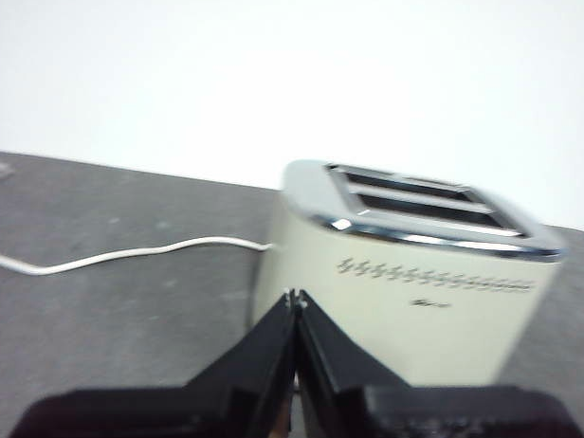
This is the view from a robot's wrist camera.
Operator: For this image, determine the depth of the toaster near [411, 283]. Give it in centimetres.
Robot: 33.8 centimetres
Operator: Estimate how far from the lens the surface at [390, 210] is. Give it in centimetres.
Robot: 35.2 centimetres
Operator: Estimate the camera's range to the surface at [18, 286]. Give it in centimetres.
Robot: 44.9 centimetres
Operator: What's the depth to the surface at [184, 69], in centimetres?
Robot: 71.6 centimetres
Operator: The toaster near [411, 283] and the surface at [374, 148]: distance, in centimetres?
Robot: 54.3 centimetres
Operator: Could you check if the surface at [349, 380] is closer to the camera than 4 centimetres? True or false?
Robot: False
